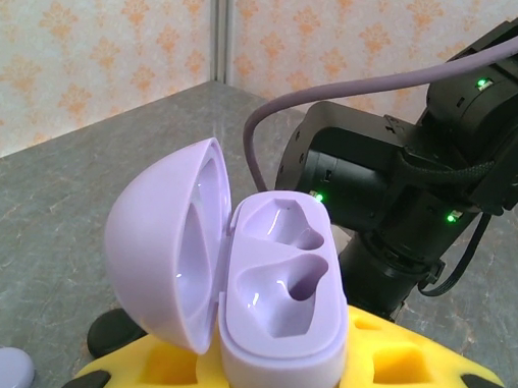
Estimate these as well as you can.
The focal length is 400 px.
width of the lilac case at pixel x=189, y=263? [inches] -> 1.7 inches
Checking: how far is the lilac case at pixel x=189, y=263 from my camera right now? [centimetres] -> 6.5 centimetres
